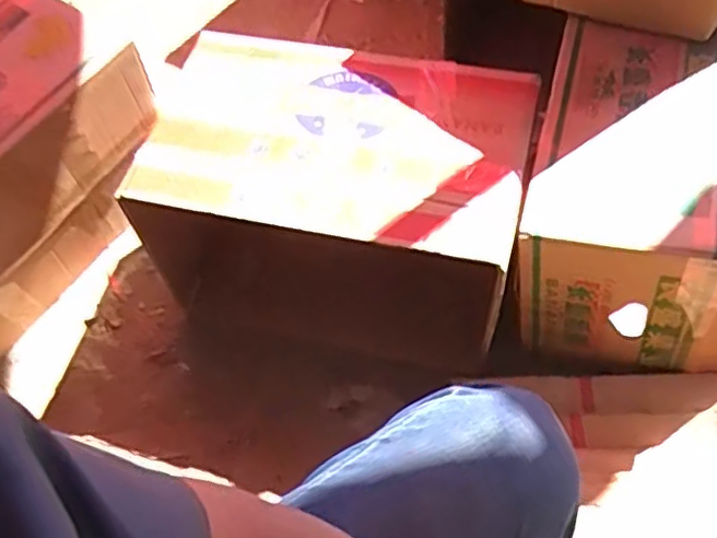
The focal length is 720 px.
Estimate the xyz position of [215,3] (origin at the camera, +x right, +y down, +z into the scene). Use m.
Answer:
(-0.259, -0.481, 1.309)

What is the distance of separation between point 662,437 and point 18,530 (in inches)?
29.08

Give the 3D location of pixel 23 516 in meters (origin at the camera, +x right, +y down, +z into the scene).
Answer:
(-0.097, 0.072, 0.209)

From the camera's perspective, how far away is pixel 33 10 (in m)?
0.868

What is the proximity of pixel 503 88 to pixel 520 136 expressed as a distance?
0.070 m

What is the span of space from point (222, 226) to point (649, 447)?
0.518m

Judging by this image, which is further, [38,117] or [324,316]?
[324,316]

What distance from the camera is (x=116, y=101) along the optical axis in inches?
34.97

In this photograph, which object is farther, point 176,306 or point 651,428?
point 176,306

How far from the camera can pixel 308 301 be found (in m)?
0.929

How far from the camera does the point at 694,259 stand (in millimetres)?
687

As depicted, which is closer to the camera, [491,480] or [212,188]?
[491,480]

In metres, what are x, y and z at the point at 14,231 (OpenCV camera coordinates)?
(-0.421, -0.046, 0.881)

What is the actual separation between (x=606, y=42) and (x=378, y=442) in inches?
22.92

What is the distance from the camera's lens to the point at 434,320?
36.00 inches

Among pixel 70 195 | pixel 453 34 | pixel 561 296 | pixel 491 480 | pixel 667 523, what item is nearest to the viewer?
pixel 491 480

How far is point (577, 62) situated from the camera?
2.734ft

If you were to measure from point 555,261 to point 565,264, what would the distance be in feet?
0.034

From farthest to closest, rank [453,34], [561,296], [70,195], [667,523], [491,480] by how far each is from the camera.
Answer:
[453,34]
[70,195]
[561,296]
[667,523]
[491,480]

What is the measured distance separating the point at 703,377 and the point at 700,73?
0.342 meters

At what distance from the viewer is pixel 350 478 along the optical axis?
474 mm

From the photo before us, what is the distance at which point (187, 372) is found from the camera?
3.100 feet

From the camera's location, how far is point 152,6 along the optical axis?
1276 millimetres
